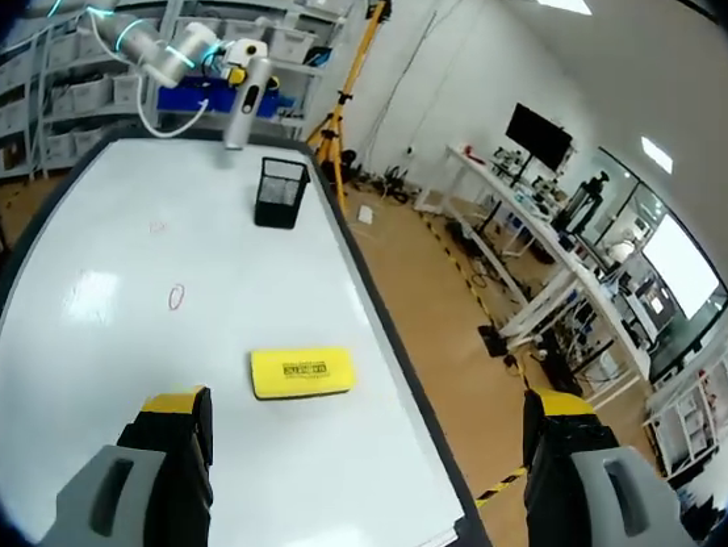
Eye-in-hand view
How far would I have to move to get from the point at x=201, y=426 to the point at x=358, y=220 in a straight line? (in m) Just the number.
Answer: 2.12
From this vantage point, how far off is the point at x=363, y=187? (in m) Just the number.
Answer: 2.61
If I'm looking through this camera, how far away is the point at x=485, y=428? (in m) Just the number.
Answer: 1.19
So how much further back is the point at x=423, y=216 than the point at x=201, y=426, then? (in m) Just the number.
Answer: 2.59
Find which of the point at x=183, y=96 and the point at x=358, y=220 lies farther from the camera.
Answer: point at x=358, y=220
